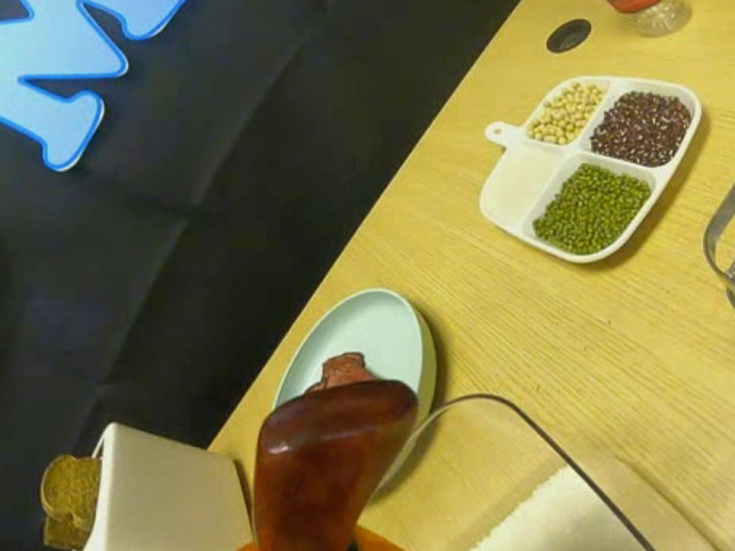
Which is the far one, the holder at pixel [158, 523] or the wooden spoon at pixel [321, 463]? the holder
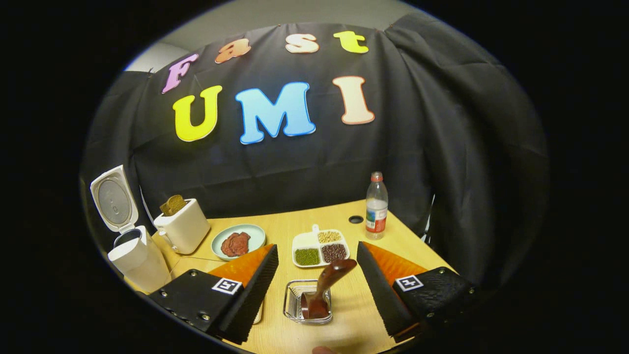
Which is the far one, the point at [273, 285] or the wooden table at pixel [393, 231]? the wooden table at pixel [393, 231]
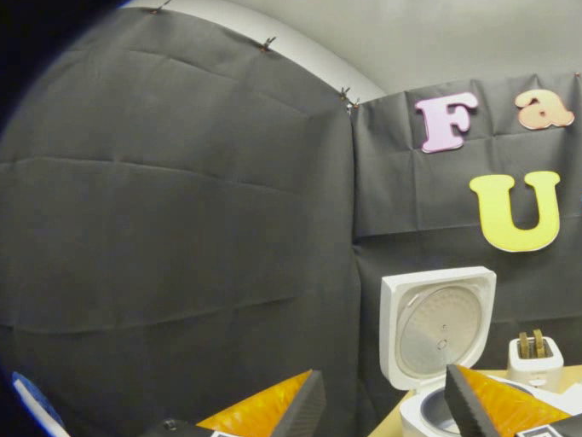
Which is the far one, the point at [334, 77] or the white chopstick holder at pixel [535, 362]? the point at [334, 77]
